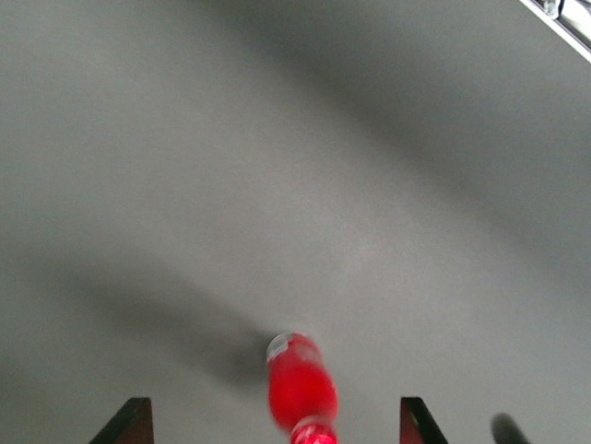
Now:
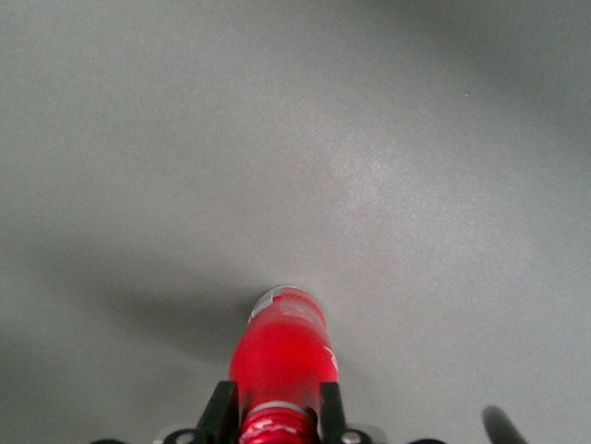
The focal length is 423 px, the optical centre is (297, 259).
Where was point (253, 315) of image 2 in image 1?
[265, 354]
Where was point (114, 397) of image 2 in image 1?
[153, 409]
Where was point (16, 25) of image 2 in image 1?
[100, 136]
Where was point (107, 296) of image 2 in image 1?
[154, 335]
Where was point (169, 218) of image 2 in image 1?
[204, 279]
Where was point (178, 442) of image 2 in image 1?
on the gripper
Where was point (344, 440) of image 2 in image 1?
on the gripper
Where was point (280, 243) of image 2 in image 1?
[283, 300]
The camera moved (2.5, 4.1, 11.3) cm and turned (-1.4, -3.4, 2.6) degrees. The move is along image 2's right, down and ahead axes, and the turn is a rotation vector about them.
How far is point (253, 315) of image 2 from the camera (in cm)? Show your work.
Match in image 1: (265, 354)
Lens distortion: small
Without the rotation = (265, 354) rotated by (1.4, 3.4, -2.6) degrees = (294, 344)
Disparity in x = 294 - 253 = 41 px
Pixels from centre = 294 - 297 = -3 px
Depth = (focal length * move right - pixels from centre * move ahead) / disparity = (423 * 2.5 - (-3) * 11.3) / 41 = (1057.5 - (-33.9)) / 41 = 1091.4 / 41 = 26.6 cm
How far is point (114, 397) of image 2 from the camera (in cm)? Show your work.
Match in image 1: (153, 409)
Lens distortion: small
Without the rotation = (153, 409) rotated by (1.4, 3.4, -2.6) degrees = (188, 401)
Disparity in x = 188 - 114 = 74 px
Pixels from centre = 188 - 297 = -109 px
Depth = (focal length * move right - pixels from centre * move ahead) / disparity = (423 * 2.5 - (-109) * 11.3) / 74 = (1057.5 - (-1231.7)) / 74 = 2289.2 / 74 = 30.9 cm
